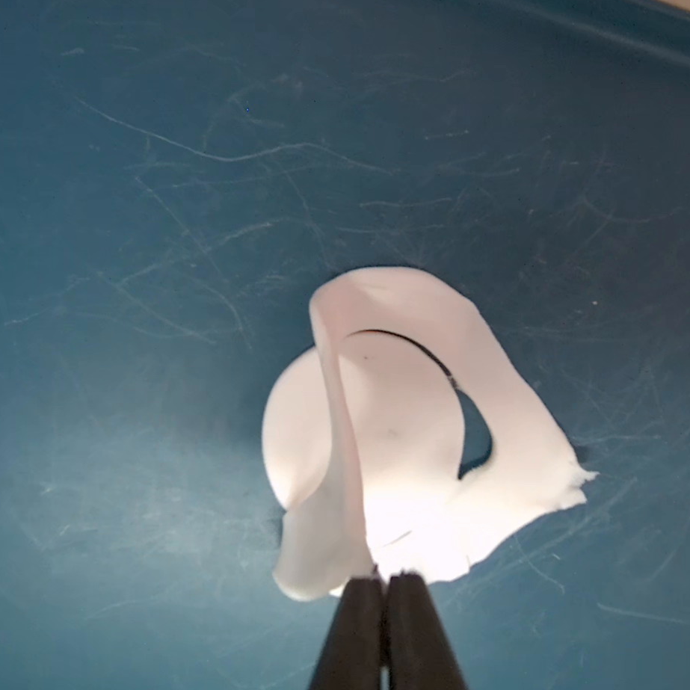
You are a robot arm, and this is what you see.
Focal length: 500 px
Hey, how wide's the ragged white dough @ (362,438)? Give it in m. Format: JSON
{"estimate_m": 0.084}
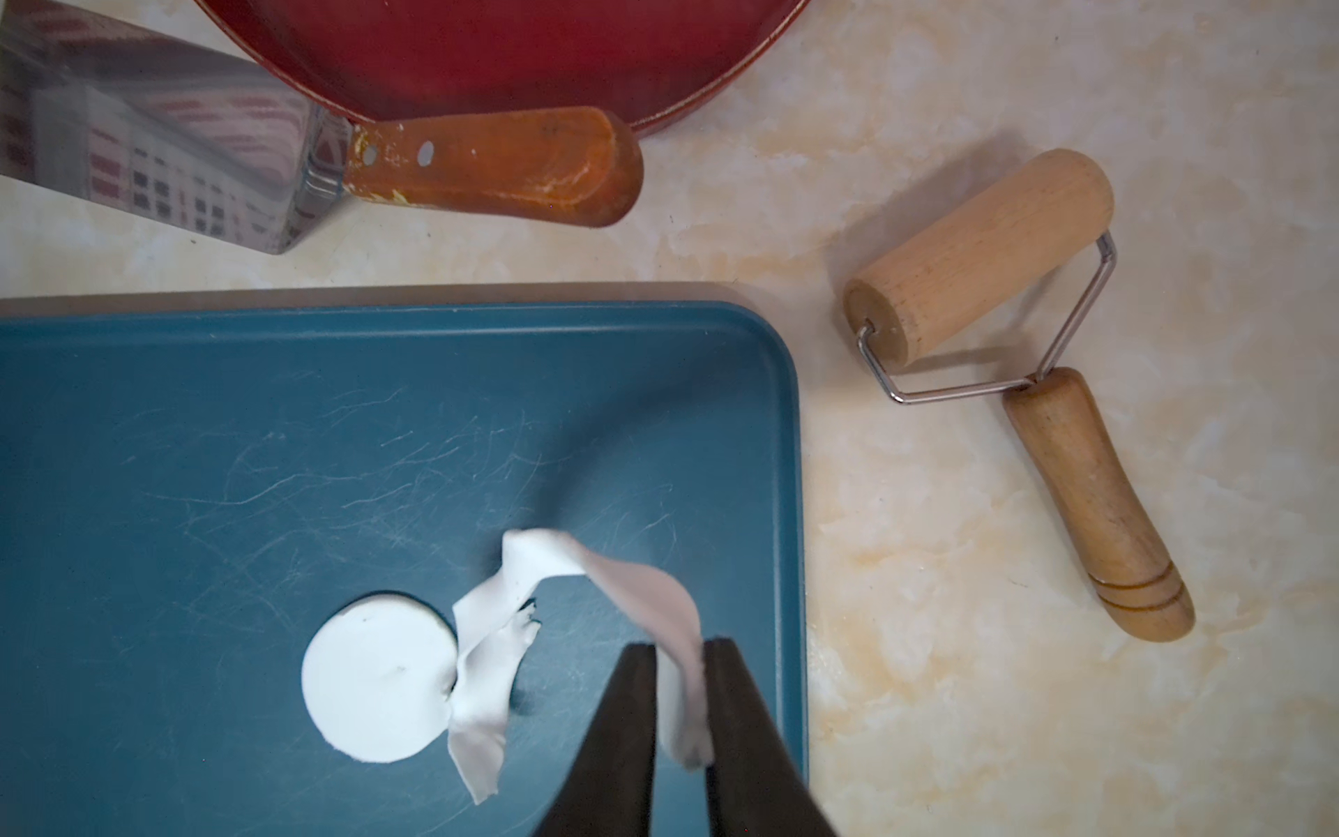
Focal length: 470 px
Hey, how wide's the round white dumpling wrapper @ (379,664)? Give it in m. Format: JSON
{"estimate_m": 0.062}
